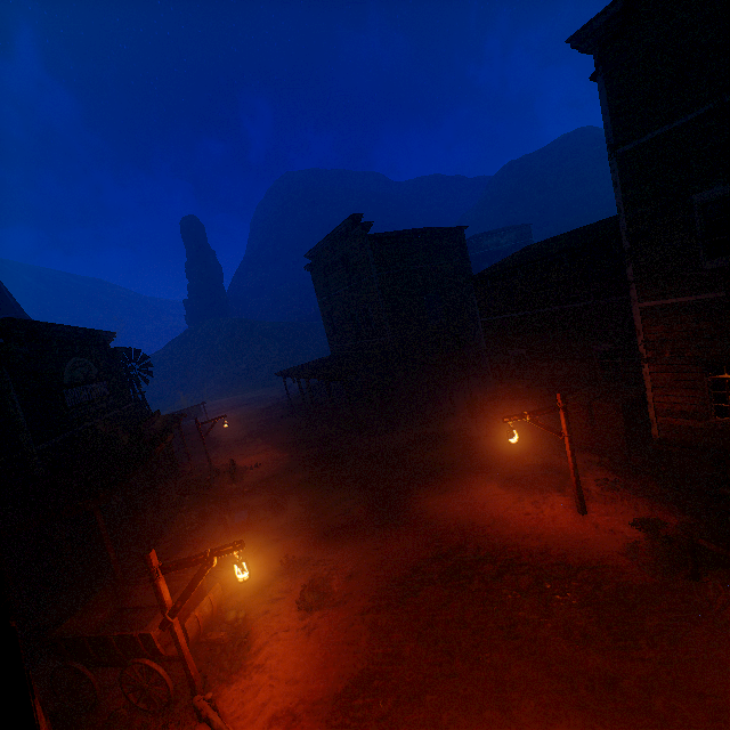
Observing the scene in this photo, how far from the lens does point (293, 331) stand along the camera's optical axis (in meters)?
68.8

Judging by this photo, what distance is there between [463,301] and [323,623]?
72.0 ft

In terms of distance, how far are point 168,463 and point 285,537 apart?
10450mm

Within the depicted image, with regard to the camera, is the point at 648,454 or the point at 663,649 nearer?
the point at 663,649

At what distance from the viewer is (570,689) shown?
18.9ft

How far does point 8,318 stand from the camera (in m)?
10.5

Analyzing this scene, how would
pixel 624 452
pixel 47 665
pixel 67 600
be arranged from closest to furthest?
pixel 47 665, pixel 67 600, pixel 624 452

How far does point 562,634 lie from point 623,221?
9.79 m

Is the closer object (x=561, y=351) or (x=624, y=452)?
(x=624, y=452)

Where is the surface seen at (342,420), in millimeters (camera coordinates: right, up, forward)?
(-1408, -3503, 23109)

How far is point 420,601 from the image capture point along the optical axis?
822 cm

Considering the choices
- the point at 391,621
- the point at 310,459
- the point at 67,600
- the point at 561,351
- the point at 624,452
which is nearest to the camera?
the point at 391,621

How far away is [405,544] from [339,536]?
2332 mm

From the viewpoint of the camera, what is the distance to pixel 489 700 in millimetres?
5891

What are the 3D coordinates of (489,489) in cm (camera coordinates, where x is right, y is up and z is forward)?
(414, -414, 1209)

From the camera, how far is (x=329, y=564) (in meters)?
10.3

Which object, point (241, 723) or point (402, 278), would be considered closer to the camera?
point (241, 723)

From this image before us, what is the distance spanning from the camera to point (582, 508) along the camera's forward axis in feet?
31.9

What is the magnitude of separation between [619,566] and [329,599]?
6.62 m

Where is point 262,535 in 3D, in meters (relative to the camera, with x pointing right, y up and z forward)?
(-3.56, -5.95, 12.74)

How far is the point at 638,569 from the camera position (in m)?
7.65

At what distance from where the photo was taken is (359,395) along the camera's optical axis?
25.5 m

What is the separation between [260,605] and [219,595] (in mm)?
1740
